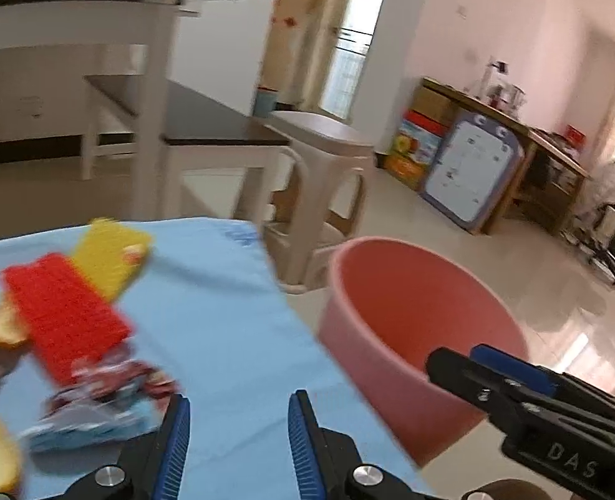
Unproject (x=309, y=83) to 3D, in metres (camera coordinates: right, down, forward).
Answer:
(0.065, -1.524, 3.301)

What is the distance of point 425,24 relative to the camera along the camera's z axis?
7.307 ft

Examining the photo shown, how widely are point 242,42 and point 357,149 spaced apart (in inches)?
43.40

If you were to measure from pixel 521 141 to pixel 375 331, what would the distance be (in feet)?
7.125

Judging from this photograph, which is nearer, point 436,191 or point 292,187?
point 292,187

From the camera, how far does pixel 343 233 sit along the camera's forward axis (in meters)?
1.341

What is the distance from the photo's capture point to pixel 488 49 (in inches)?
102.96

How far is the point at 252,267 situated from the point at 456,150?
232.2cm

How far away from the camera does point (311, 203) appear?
105.4cm

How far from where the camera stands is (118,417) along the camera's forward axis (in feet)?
0.563

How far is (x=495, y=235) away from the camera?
2462 millimetres

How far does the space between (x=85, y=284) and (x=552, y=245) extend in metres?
3.729

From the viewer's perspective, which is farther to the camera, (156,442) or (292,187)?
(292,187)

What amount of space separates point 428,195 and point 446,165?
24.1 centimetres

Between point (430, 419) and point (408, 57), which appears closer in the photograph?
point (430, 419)

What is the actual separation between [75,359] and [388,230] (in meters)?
1.747

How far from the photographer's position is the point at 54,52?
126.6 centimetres

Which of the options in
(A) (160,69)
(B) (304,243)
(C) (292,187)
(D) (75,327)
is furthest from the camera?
(C) (292,187)

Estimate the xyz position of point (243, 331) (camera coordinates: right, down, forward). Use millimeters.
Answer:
(-48, 62, 284)

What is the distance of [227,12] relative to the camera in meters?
1.601

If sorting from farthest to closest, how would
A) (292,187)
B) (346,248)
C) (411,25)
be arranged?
1. (411,25)
2. (292,187)
3. (346,248)

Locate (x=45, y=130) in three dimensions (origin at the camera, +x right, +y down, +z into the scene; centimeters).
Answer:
(-117.9, -61.6, 143.3)

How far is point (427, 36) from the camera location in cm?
229.8
